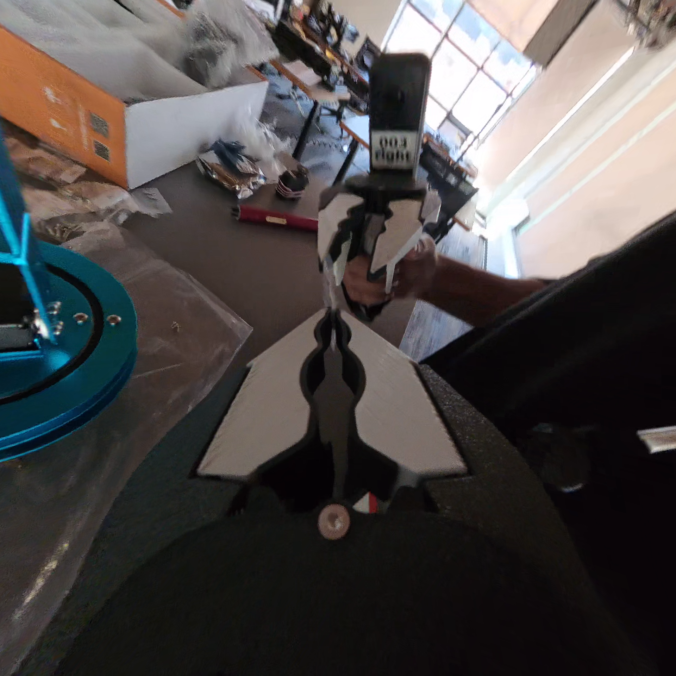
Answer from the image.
Estimate the real-world distance between the surface at [388, 357] and the surface at [27, 240]. In cm, please. Number only. 13.8
Estimate the real-world distance between the surface at [617, 483] and the surface at [562, 490]. In cm, please. Number only. 2.9
Estimate the real-world distance between the surface at [399, 224] and the surface at [240, 424]. In cm, please. Number only. 16.7
In terms of depth, which comes first from the camera: the surface at [388, 357] or the surface at [617, 483]? surface at [388, 357]
For the surface at [595, 259] and the surface at [240, 424], which is farther from the camera? surface at [595, 259]
